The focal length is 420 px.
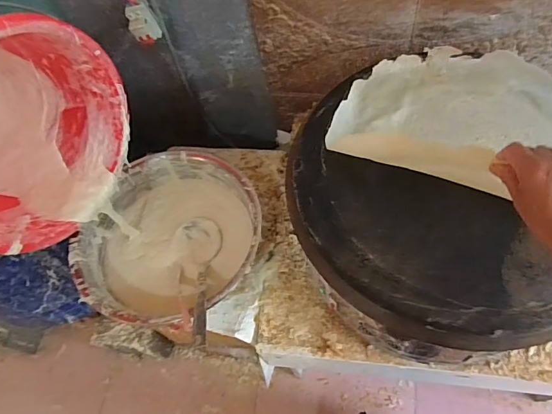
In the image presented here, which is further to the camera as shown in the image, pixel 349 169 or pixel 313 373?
pixel 313 373

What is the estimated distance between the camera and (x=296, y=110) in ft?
3.834

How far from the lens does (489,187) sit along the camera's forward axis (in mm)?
581

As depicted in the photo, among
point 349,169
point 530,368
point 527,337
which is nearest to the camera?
point 527,337

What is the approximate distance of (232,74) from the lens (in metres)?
1.099

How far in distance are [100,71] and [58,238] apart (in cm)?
31.0

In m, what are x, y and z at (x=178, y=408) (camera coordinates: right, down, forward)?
(-0.316, 0.658, 1.396)

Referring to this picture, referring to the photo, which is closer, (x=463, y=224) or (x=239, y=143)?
(x=463, y=224)

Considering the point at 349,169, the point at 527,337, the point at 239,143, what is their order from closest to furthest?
the point at 527,337 → the point at 349,169 → the point at 239,143

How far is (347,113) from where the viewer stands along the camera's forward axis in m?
0.720

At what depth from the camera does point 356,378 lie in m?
1.310

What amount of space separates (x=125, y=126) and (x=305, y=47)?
1.406ft

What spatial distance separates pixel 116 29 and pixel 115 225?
19.21 inches

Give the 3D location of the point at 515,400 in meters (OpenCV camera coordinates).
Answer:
(0.728, 0.588, 1.212)

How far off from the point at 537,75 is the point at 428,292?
0.456 metres

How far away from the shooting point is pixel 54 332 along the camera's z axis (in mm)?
1549

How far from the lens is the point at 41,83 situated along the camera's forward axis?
2.808 feet

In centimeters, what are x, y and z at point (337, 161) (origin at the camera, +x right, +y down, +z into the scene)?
(10.4, -7.7, 69.3)

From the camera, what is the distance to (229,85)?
1138 mm

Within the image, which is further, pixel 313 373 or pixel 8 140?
pixel 313 373

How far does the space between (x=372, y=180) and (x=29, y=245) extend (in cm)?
58.6

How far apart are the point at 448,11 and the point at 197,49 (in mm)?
584

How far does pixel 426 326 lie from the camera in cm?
56.7
